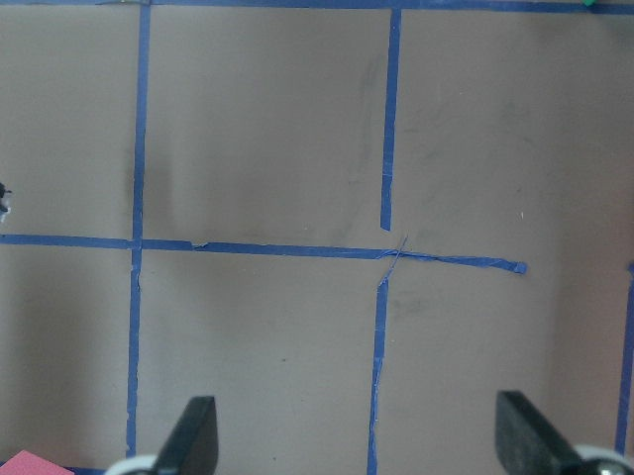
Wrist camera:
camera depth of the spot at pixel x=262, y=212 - 0.446 meters
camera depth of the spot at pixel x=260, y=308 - 0.450 meters
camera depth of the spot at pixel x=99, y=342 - 0.458 meters
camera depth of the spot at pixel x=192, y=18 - 0.442 meters
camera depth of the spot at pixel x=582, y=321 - 0.435 meters
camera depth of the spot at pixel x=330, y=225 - 0.444 meters
